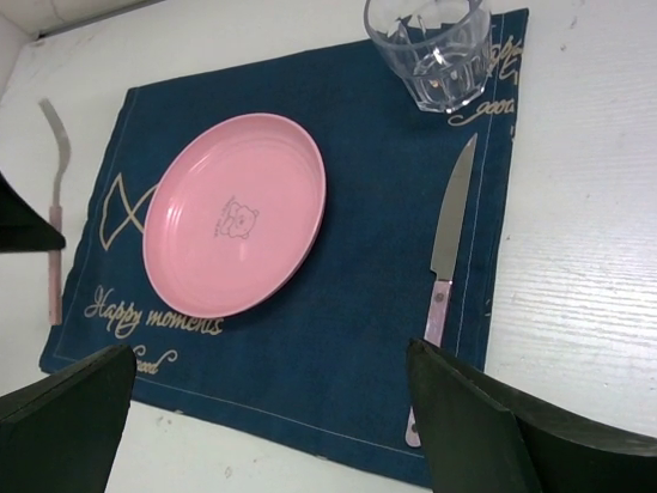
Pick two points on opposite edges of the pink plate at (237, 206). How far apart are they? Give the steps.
Real span ≈ 19.8 cm
Opposite edges: (185, 314), (284, 117)
Span in the image = √((284 − 185)² + (314 − 117)²) = 220 px
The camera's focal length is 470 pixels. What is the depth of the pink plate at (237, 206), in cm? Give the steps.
Depth = focal length × real span ÷ span in the image = 470 × 19.8 ÷ 220 = 42.3 cm
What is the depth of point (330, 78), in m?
0.45
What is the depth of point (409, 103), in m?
0.40
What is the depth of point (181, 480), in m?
0.40
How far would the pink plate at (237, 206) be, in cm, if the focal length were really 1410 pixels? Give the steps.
Depth = focal length × real span ÷ span in the image = 1410 × 19.8 ÷ 220 = 126.9 cm
